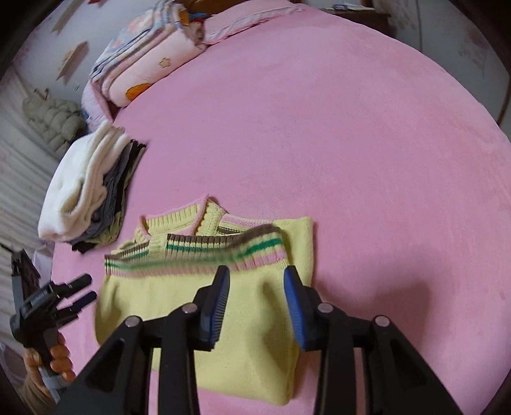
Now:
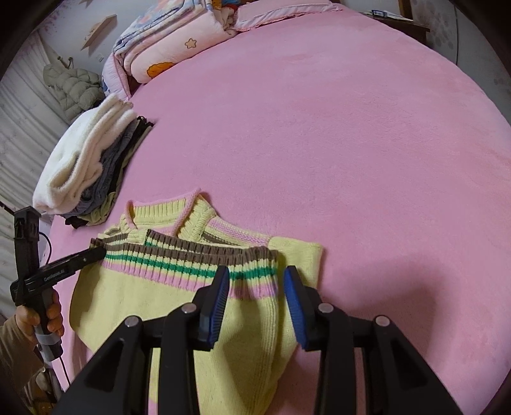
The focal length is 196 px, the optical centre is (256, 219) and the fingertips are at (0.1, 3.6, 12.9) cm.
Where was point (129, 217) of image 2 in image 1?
[144, 229]
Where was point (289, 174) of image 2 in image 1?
[279, 171]
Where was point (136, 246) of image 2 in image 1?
[159, 250]
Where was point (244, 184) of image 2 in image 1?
[244, 184]
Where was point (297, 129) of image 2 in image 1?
[281, 132]
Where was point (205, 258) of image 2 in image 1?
[223, 247]
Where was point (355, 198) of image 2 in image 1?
[335, 180]
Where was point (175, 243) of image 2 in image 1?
[195, 240]
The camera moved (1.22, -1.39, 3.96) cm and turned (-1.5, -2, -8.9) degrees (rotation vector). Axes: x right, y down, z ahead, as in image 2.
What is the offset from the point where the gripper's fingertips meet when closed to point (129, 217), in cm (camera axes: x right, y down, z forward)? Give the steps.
Same point in image 1: (144, 229)
Lens distortion: too large to triangulate
Depth ~ 22.0 cm
Right of the camera ~ -16.8 cm
Down from the camera ~ -0.3 cm
Offset = (right, down, depth) - fingertips = (-16.8, -0.3, 22.0) - (0.1, 3.6, 12.9) = (-16.9, -3.9, 9.1) cm
Is that point where the fingertips would close? no
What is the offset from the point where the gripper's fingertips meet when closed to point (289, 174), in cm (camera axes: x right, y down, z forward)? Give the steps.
Same point in image 1: (279, 171)
Lens distortion: small
Without the rotation = (279, 171) rotated by (1.5, 2, 8.9) degrees = (294, 170)
Shift in x = 294 - 289 = 5 px, too small to triangulate
Depth ~ 16.8 cm
Right of the camera ~ 2.9 cm
Down from the camera ~ -4.0 cm
Offset = (right, down, depth) - fingertips = (2.9, -4.0, 16.8) - (0.1, 3.6, 12.9) = (2.8, -7.6, 3.9) cm
Is that point where the fingertips would close? no
